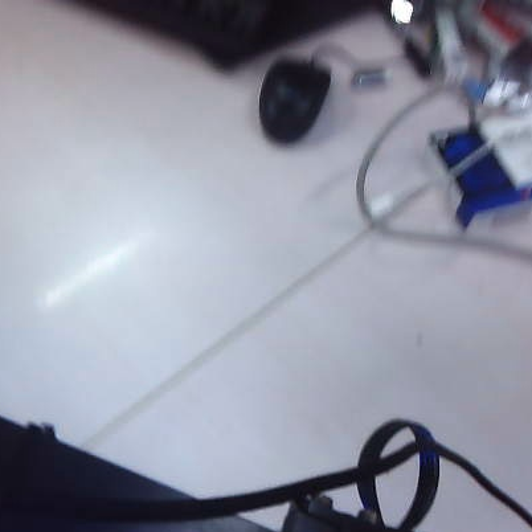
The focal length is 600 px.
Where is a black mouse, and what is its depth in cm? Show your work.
Pixel: (295, 85)
Endpoints: (260, 88), (320, 110)
Apparent size = sqrt((320 - 260)^2 + (110 - 88)^2) = 64 px
True size ≈ 6.0 cm
Depth = focal length * true size / apparent size = 600 * 6.0 / 64 = 56.2 cm
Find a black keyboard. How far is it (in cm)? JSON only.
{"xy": [232, 29], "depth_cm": 59.5}
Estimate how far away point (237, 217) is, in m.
0.53
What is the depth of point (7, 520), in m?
0.13
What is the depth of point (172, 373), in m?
0.45
